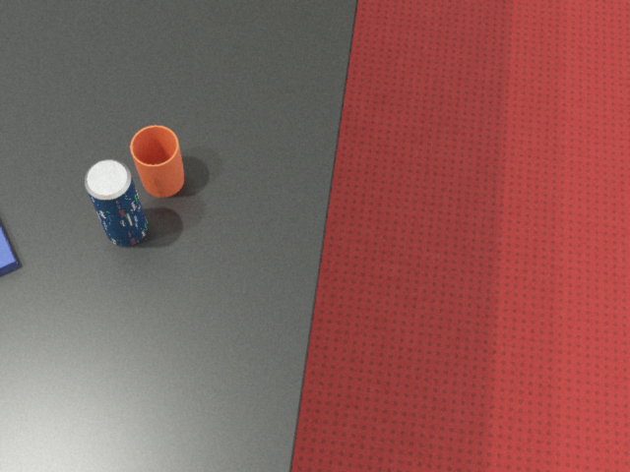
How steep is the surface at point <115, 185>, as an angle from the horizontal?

1 deg

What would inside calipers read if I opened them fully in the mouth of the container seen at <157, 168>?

5 centimeters

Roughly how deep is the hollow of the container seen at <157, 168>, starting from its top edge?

8 centimeters

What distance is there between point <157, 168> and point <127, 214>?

7 centimeters

